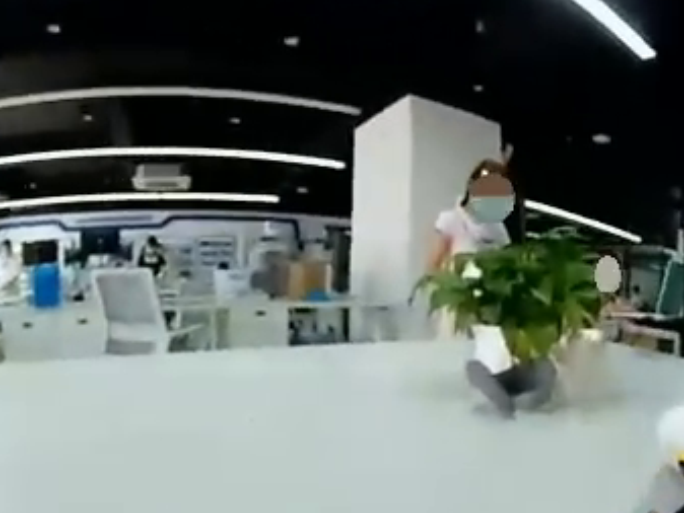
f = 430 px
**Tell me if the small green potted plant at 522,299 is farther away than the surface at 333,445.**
yes

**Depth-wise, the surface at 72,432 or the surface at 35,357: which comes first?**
the surface at 72,432

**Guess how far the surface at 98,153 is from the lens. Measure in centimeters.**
387.3 centimeters

